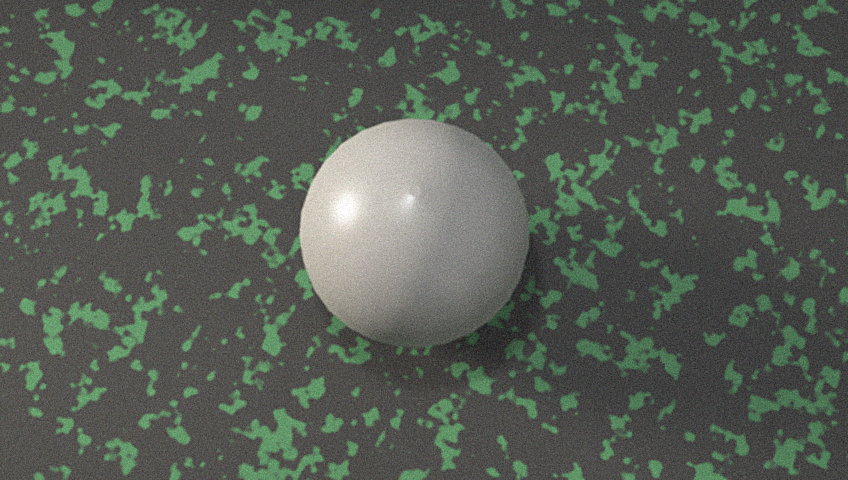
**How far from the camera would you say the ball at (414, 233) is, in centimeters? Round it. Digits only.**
32

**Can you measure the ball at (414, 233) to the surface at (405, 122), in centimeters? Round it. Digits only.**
4

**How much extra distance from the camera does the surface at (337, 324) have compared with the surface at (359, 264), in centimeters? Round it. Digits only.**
6

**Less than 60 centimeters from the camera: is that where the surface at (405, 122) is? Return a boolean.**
true

